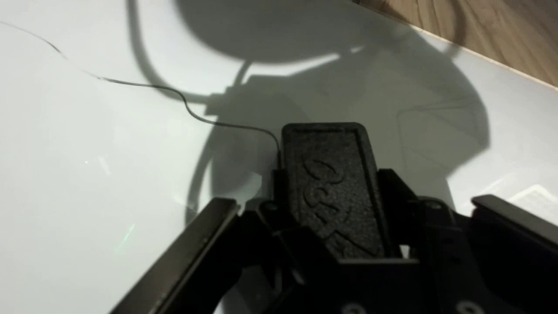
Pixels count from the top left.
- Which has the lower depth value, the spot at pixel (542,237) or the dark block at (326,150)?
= spot at pixel (542,237)
